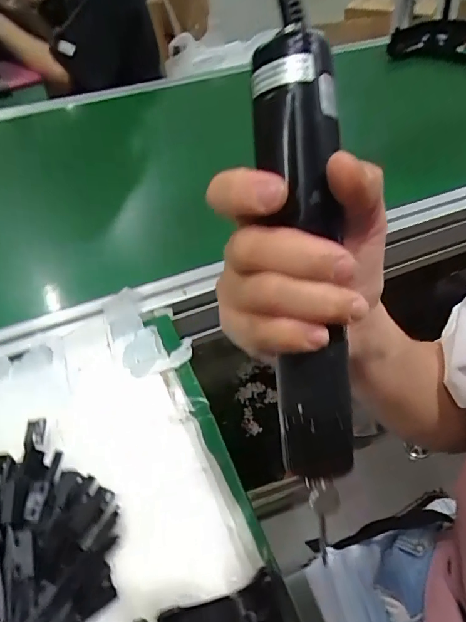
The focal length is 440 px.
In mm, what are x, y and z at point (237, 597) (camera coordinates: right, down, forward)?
(2, 174, 269)

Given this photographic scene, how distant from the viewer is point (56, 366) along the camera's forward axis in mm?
404

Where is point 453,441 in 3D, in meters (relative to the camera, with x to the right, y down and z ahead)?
(0.184, 0.109, 0.369)

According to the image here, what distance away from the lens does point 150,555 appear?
29.3 centimetres

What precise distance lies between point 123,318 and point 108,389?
0.088 m

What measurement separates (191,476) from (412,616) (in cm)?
22.7

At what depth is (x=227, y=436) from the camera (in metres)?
1.020

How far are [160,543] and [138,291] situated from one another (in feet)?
0.842

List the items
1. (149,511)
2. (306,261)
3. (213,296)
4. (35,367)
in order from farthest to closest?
1. (213,296)
2. (35,367)
3. (149,511)
4. (306,261)

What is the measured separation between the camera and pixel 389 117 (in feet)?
2.974

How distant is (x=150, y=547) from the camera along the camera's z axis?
0.972 feet

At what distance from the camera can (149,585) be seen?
11.01 inches

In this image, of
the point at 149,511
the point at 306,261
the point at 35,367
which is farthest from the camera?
the point at 35,367

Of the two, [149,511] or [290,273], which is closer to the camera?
[290,273]

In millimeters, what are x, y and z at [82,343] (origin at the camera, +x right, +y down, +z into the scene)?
(-141, 30, 415)

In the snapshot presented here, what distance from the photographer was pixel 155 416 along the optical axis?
37.3 centimetres

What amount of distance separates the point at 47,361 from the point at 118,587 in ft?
0.683

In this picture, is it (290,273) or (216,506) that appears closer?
(290,273)

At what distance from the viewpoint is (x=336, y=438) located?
19.7 cm

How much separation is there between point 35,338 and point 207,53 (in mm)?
1168

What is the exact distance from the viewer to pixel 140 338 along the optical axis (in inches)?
16.79

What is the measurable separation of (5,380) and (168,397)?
150 mm

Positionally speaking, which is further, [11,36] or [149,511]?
[11,36]
